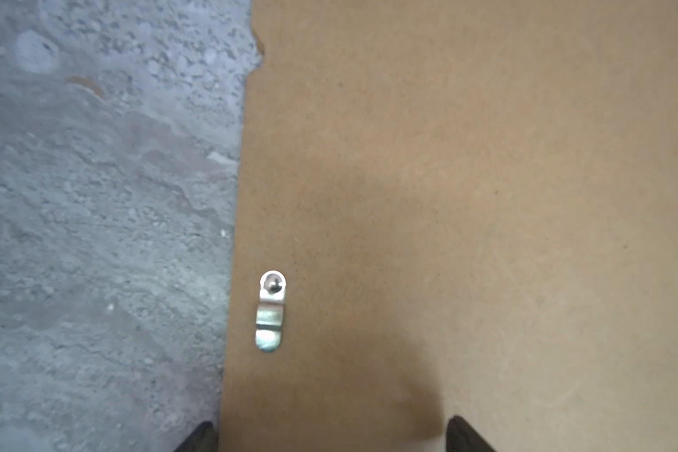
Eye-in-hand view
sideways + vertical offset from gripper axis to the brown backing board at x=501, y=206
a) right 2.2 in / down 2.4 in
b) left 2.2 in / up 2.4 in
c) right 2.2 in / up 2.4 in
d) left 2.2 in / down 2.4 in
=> c
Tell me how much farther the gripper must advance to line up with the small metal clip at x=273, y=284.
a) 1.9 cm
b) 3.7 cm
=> a
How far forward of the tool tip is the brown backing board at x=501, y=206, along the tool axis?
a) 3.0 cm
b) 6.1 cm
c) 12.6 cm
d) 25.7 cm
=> a
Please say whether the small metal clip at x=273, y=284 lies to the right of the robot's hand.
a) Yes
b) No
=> b
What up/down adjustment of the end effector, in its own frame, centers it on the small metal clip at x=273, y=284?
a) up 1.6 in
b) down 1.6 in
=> a
